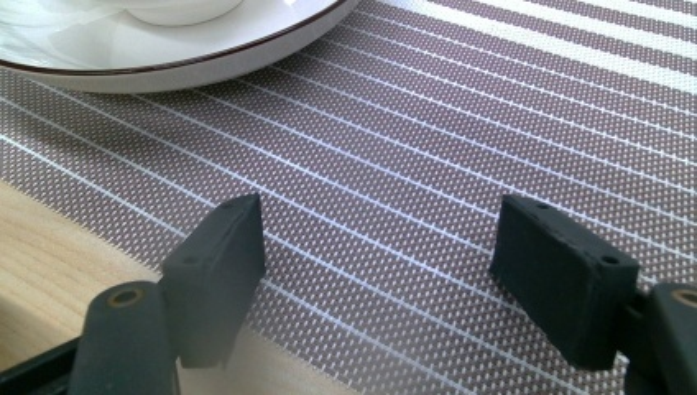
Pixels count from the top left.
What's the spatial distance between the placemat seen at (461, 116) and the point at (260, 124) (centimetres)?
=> Roughly 7.6 cm.
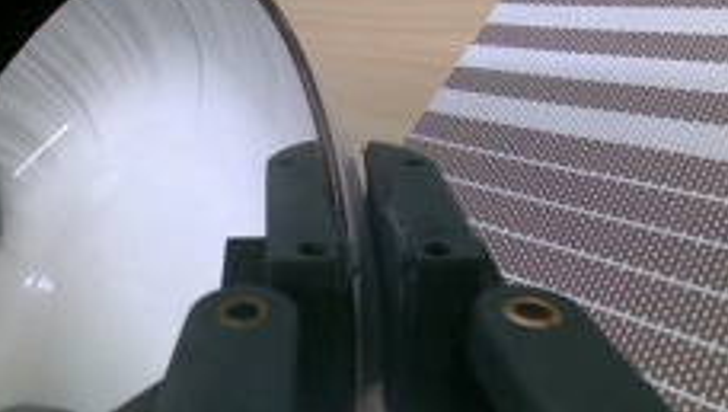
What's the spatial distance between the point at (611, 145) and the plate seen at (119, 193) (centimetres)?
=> Roughly 14.0 cm.
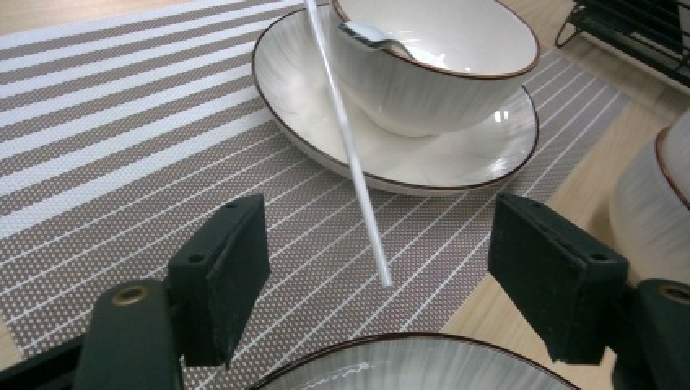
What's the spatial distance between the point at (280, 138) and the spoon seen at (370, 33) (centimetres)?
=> Roughly 9.5 cm.
